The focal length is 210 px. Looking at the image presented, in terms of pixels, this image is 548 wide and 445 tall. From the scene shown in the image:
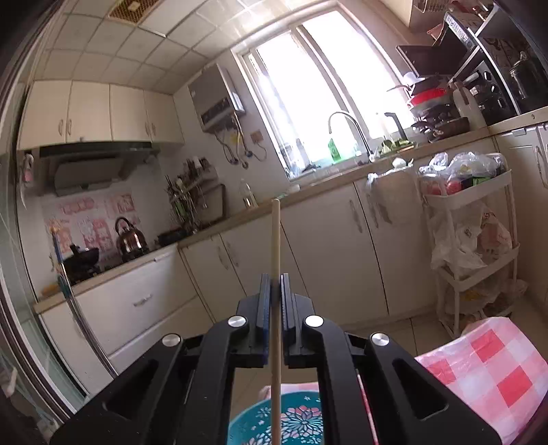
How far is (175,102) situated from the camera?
5.657ft

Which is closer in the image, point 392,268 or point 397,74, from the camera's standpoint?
point 392,268

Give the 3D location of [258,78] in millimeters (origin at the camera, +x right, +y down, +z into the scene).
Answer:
(-145, -1308, 1490)

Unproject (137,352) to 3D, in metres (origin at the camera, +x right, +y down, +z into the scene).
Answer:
(-0.737, 0.657, 0.799)

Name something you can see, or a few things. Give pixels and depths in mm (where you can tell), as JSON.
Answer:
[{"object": "cup", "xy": [246, 424]}, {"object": "single wooden chopstick", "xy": [276, 274], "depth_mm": 122}, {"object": "white trolley", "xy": [476, 246]}]

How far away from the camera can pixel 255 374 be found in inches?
36.27

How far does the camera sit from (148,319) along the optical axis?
0.950 m

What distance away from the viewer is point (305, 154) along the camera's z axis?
148.1 centimetres

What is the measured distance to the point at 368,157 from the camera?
1155 mm

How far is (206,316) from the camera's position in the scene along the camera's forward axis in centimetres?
132.6

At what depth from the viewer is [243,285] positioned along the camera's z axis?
1.173 m

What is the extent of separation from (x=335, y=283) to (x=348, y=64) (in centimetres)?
156.7

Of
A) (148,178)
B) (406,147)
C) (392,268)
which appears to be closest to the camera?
(406,147)

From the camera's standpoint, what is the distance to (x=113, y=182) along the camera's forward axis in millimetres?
1416

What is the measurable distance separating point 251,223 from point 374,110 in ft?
3.852

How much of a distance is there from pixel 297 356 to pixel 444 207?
2.145 ft

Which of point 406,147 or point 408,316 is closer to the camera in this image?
point 406,147

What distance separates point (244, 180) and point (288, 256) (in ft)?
2.764
